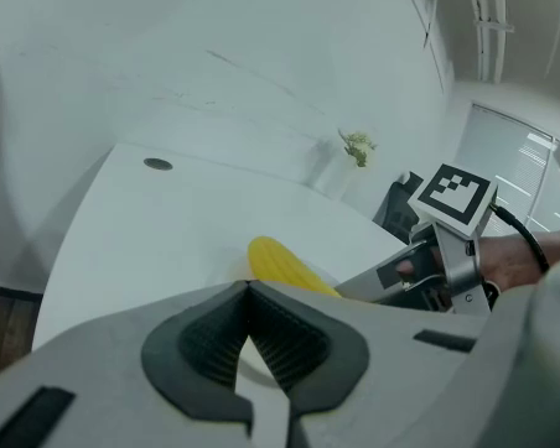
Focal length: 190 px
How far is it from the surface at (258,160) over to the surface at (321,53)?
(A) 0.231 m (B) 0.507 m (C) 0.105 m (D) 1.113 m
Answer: B
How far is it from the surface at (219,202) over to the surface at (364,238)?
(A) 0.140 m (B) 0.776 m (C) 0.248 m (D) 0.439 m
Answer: D
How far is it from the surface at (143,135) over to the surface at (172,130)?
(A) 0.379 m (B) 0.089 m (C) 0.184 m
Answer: B
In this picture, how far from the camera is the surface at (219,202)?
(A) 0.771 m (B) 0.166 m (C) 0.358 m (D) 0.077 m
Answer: C
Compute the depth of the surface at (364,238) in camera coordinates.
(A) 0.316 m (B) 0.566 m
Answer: B
